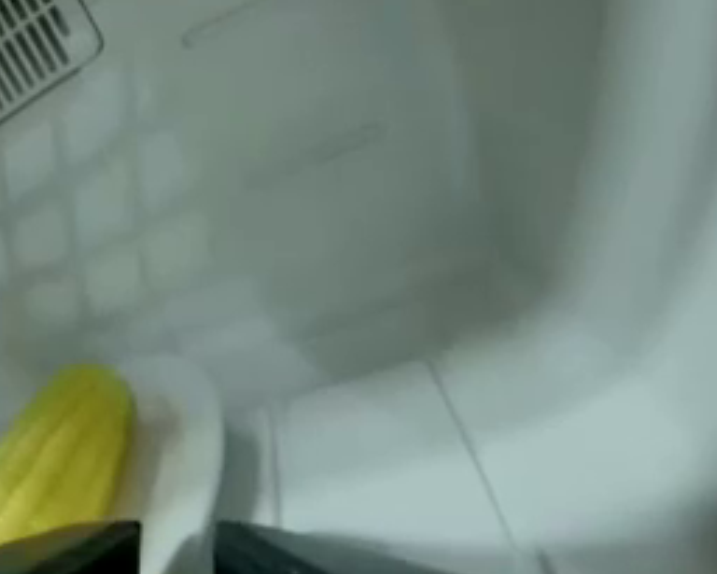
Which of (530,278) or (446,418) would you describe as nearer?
(446,418)

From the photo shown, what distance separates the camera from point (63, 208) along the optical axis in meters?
0.153

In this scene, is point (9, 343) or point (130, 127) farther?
point (9, 343)

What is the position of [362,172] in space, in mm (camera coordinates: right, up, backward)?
(3, 46, -177)

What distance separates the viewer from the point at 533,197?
0.533 ft

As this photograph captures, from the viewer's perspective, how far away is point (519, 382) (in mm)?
152

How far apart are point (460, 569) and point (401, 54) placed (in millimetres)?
167

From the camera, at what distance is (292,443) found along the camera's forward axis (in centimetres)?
15.0

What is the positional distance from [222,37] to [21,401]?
0.226m

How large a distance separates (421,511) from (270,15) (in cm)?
17.2

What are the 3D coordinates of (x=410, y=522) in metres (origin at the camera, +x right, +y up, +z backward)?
(0.019, -0.066, -0.118)

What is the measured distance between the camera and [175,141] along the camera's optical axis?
0.507 ft

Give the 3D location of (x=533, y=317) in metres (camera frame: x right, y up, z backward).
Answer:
(0.067, -0.011, -0.171)

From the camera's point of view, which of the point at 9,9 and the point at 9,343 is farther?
the point at 9,343

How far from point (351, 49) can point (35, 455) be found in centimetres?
18.1

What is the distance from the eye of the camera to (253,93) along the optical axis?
154 mm

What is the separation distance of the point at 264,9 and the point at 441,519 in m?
0.176

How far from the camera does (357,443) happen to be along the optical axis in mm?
146

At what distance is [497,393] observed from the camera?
15.1 cm

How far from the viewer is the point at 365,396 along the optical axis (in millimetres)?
163

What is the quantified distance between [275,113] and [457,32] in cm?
7.3
